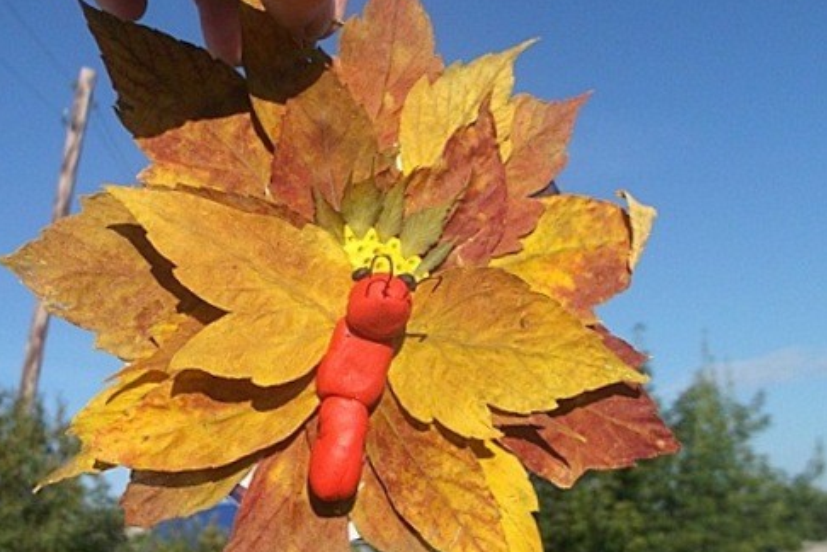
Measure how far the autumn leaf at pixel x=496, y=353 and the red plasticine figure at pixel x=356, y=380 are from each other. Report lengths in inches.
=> approx 2.0 inches
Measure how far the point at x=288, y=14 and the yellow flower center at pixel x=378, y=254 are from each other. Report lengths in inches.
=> approx 3.8 inches
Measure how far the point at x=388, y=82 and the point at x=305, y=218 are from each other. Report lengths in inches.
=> approx 2.7 inches
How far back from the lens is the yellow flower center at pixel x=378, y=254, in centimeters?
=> 60.7 centimeters, roughly.
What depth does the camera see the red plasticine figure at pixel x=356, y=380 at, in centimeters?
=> Roughly 58.7 centimeters.
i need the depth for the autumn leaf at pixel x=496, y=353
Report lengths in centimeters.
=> Roughly 59.0 centimeters.
